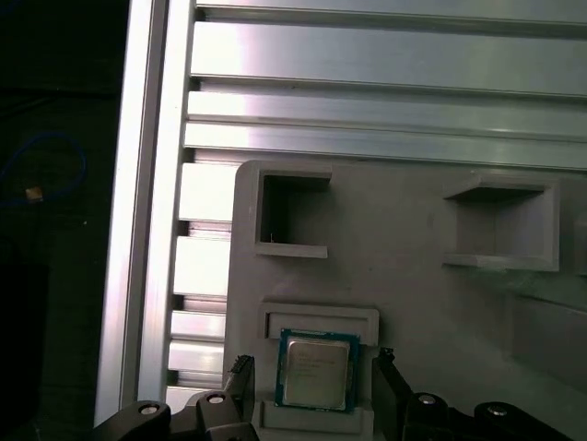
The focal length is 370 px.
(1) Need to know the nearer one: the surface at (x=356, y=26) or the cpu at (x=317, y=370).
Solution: cpu at (x=317, y=370)
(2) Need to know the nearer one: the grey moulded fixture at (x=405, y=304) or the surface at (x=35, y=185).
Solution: grey moulded fixture at (x=405, y=304)
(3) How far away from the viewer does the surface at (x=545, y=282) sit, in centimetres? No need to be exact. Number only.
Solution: 18
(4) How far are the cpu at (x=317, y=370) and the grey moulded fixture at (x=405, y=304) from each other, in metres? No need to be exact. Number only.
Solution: 0.06
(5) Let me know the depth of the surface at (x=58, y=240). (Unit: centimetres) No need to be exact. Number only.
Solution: 107
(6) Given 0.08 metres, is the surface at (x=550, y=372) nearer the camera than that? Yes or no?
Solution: No
